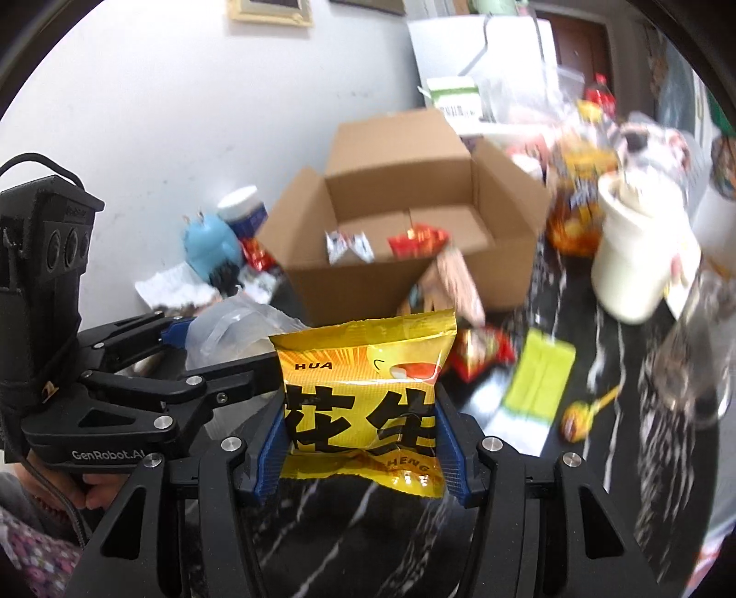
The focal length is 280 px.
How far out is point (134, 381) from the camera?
0.086 m

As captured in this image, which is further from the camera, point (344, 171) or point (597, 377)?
point (344, 171)

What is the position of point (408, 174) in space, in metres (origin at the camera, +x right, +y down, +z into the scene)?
(0.071, -0.214, 0.392)

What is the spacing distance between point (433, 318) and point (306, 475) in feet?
0.273

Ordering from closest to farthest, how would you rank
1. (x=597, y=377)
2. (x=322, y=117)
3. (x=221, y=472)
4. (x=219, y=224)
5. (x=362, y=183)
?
(x=221, y=472) < (x=597, y=377) < (x=219, y=224) < (x=362, y=183) < (x=322, y=117)

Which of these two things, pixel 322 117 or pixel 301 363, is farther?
pixel 322 117

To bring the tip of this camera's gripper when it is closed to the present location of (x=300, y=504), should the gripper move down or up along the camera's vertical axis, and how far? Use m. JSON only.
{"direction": "down", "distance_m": 0.115}

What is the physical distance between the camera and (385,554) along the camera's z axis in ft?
0.482

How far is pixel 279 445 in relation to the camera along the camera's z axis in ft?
0.287

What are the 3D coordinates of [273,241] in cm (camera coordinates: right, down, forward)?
(-8.4, -6.9, 25.6)

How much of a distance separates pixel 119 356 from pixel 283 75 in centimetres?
62.1

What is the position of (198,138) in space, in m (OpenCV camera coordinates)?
(-0.275, -0.295, 0.350)

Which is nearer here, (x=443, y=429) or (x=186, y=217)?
(x=443, y=429)

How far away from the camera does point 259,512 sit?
0.600 ft

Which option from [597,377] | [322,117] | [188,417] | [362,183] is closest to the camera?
[188,417]

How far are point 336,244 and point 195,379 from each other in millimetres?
280

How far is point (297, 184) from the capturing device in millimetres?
337

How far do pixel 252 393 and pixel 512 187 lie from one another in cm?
30.3

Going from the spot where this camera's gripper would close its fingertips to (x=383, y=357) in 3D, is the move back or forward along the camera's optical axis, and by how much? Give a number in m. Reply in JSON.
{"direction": "back", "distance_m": 0.026}

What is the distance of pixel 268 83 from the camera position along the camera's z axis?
0.413 metres

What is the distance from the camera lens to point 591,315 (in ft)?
0.761

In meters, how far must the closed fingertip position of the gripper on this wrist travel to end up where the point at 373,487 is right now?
0.111

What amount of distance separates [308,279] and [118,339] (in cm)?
17.2

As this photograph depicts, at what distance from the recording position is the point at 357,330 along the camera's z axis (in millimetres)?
109

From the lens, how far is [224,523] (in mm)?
44

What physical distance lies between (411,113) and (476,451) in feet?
2.076

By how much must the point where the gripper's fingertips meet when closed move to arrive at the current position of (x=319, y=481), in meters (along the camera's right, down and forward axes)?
(-0.035, 0.097, 0.067)
